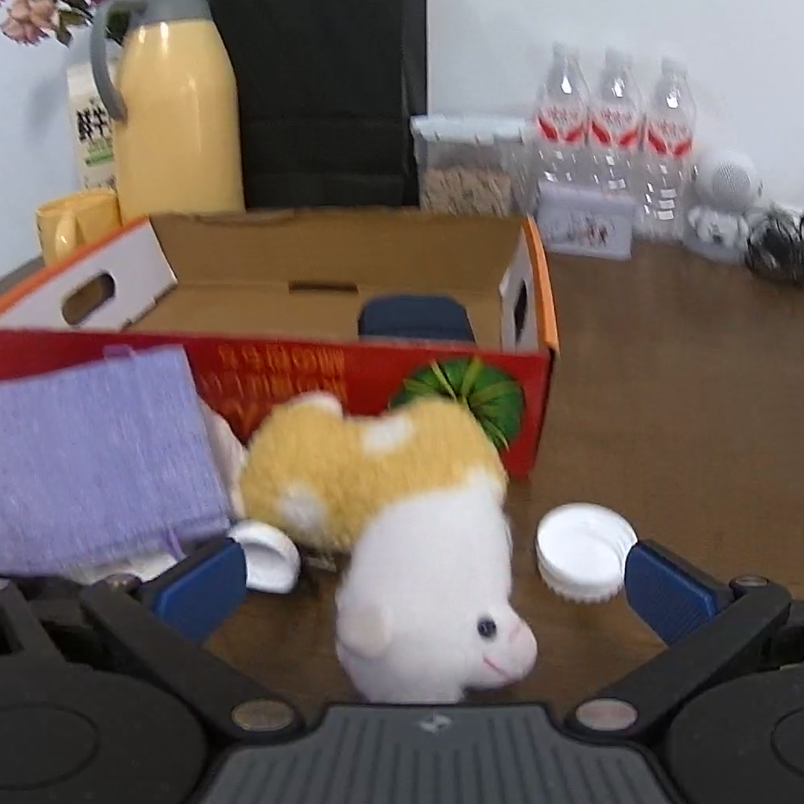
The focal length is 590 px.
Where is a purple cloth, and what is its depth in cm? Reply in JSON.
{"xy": [89, 464], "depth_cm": 20.2}
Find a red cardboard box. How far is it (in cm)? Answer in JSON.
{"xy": [264, 297], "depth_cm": 45.6}
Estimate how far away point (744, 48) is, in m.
0.53
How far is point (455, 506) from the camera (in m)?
0.19
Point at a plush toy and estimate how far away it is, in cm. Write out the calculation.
Pixel: (320, 471)
Endpoints: (240, 469), (506, 478)
Apparent size = sqrt((506 - 240)**2 + (478 - 469)**2) = 266 px
Actual size ~ 10.3 cm
Distance = focal length * actual size / apparent size = 590 * 10.3 / 266 = 22.8 cm
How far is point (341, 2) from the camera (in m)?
0.51
